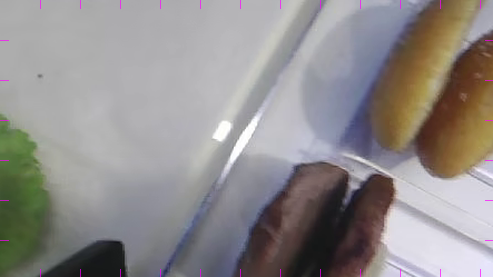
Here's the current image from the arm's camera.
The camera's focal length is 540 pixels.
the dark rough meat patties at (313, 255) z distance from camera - 27.7 cm.
